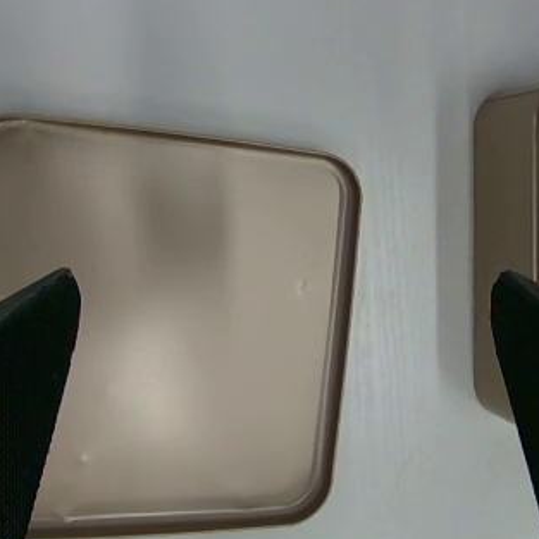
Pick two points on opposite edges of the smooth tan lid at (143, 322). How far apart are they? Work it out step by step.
Physical size ≈ 18.7 cm
Edge pixels: (122, 531), (163, 135)
Apparent size = √((163 − 122)² + (531 − 135)²) = 398 px
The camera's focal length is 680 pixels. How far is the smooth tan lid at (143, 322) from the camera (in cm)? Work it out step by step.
Depth = focal length × physical size ÷ apparent size = 680 × 18.7 ÷ 398 = 31.9 cm
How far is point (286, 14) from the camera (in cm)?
33.6
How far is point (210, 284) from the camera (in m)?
0.327
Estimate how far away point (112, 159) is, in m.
0.311
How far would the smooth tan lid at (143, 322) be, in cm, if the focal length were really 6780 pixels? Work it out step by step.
Depth = focal length × physical size ÷ apparent size = 6780 × 18.7 ÷ 398 = 318.6 cm
